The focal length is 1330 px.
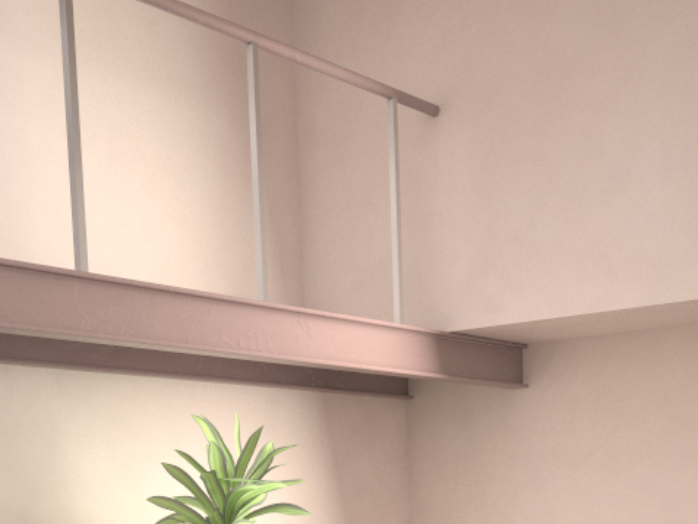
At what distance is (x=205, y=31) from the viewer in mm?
6374

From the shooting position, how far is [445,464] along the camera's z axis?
6.82 m

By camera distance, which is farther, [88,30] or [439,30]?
[439,30]

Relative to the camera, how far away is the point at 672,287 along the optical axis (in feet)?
17.9

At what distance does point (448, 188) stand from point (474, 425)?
4.07 ft

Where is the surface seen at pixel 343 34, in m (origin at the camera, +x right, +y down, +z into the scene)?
(-0.02, -0.98, 6.67)

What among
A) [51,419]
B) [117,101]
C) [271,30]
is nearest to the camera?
[51,419]

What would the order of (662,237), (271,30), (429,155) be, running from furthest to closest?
1. (271,30)
2. (429,155)
3. (662,237)

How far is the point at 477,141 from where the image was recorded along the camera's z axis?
20.1ft

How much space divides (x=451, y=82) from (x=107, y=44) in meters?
1.46

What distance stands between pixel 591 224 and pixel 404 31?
4.35ft

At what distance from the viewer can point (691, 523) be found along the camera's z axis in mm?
5952

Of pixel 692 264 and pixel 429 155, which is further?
pixel 429 155

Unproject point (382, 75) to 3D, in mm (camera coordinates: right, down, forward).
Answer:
(157, -793, 6501)

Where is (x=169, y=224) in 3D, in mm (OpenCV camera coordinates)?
(-764, -140, 5997)

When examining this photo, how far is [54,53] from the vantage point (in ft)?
18.6

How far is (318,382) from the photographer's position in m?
6.45

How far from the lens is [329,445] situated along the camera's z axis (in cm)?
648

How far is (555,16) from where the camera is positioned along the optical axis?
597 centimetres

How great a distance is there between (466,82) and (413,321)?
1.02 m

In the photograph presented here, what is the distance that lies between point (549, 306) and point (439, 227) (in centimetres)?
68

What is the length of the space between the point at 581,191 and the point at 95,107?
199cm

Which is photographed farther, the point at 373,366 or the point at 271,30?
the point at 271,30
